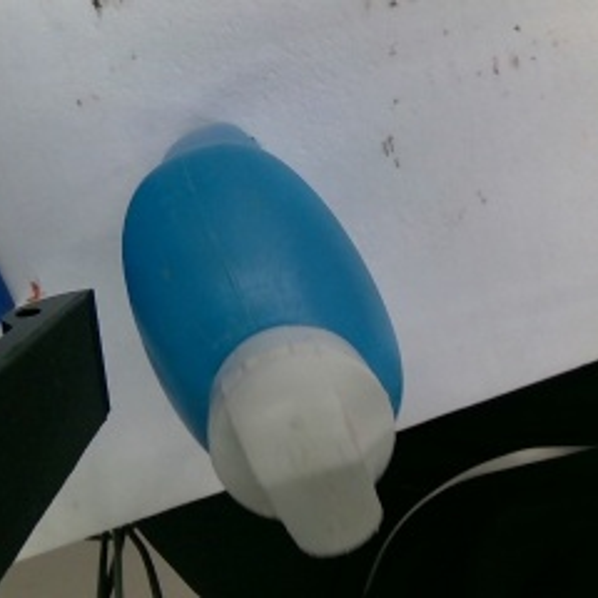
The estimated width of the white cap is 31 millimeters.
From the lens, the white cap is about 86 millimeters away.
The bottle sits 100 millimeters from the camera.
